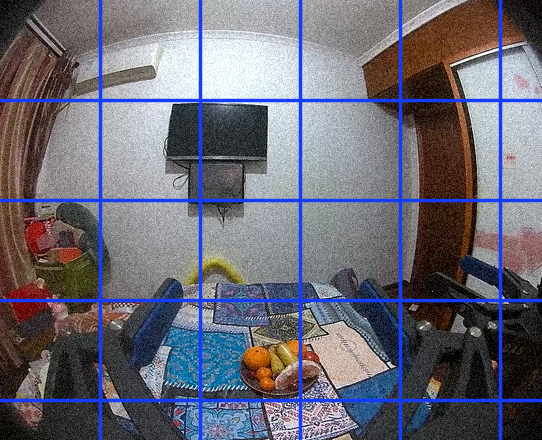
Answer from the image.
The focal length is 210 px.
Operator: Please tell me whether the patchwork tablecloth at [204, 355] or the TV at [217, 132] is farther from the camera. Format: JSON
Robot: {"answer": "TV"}
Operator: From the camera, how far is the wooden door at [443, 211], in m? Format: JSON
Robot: {"answer_m": 1.59}
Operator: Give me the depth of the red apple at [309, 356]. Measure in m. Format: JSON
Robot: {"answer_m": 0.44}
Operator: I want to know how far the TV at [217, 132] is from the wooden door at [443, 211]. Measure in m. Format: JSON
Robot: {"answer_m": 2.18}
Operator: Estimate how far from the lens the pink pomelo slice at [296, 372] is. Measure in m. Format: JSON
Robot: {"answer_m": 0.38}
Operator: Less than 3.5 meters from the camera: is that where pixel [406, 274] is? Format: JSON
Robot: {"answer": true}
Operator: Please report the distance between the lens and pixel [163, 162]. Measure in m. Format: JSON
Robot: {"answer_m": 1.39}
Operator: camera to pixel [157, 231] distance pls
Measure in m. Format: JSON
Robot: {"answer_m": 1.43}
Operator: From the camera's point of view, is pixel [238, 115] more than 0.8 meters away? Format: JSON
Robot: {"answer": true}
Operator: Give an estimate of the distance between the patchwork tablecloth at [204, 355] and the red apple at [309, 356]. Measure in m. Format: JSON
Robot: {"answer_m": 0.28}
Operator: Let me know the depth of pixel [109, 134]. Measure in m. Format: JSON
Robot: {"answer_m": 1.24}
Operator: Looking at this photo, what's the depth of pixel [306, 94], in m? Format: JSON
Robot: {"answer_m": 1.60}
